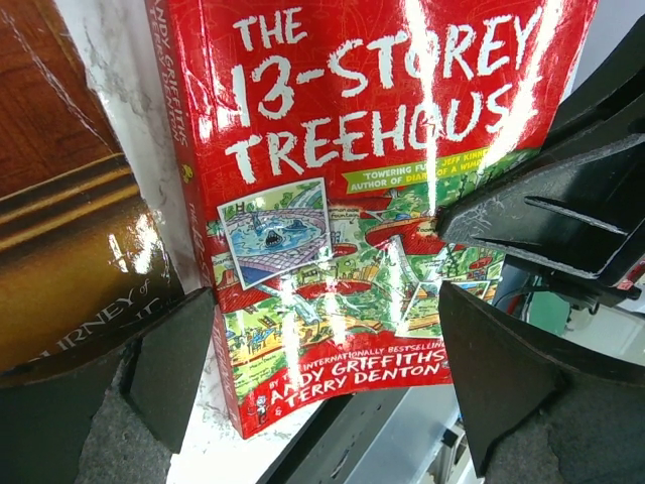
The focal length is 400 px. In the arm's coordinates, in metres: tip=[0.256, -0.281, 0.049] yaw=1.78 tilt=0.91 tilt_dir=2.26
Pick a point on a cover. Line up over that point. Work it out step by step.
Cover: pixel (330, 121)
Spot straight below the gripper: (302, 281)
Gap right in the picture ≈ 0.005 m
Gap up in the picture ≈ 0.062 m
Picture right, in the arm's axes = (cos(yaw), sin(yaw)) = (cos(1.78), sin(1.78)) = (-0.208, 0.978)
Picture up, in the arm's axes = (-sin(yaw), cos(yaw)) = (-0.978, -0.208)
Move = gap right × picture right + gap up × picture up = 0.005 × (-0.208, 0.978) + 0.062 × (-0.978, -0.208) = (-0.062, -0.008) m
Goal = tip + move = (0.256, -0.281) + (-0.062, -0.008) = (0.194, -0.289) m
Length of the move = √((-0.062)² + (-0.008)²) = 0.063 m
Lined up before moving (within 0.02 m)? 0.063 ≥ 0.02, so no
